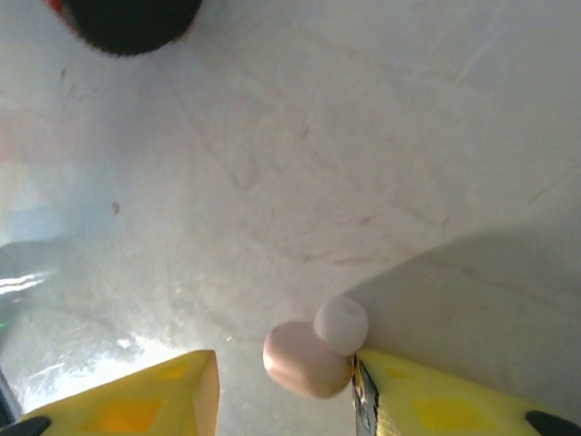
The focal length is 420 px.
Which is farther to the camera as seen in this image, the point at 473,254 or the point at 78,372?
the point at 78,372

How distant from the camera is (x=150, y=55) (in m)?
0.127

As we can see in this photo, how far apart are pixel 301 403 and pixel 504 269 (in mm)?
63

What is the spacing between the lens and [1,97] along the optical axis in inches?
7.92

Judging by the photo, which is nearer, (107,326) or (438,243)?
(438,243)

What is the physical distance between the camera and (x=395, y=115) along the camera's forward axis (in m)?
0.084

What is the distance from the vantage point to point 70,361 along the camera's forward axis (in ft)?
0.628

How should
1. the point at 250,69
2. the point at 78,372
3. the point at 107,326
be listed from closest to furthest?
the point at 250,69
the point at 107,326
the point at 78,372

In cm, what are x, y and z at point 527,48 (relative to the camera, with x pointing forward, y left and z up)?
(6.9, -3.9, 2.8)

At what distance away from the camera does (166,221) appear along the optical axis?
13.3 centimetres

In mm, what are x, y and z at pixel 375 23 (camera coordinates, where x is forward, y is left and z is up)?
(84, -17, 39)

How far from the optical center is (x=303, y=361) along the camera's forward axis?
0.093m

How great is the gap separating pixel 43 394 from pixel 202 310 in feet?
0.510

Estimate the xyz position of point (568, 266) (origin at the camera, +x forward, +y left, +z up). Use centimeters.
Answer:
(7.0, -4.6, -0.8)

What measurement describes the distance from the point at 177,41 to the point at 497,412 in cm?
11.7

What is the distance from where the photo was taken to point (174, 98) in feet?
0.404

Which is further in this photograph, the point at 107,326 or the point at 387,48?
the point at 107,326

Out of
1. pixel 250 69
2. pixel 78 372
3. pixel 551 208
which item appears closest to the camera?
pixel 551 208

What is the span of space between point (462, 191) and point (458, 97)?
0.017 meters

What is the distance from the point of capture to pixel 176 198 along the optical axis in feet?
0.422

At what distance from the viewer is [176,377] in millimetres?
76

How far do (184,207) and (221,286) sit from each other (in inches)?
1.06

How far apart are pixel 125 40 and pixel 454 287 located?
9.6cm
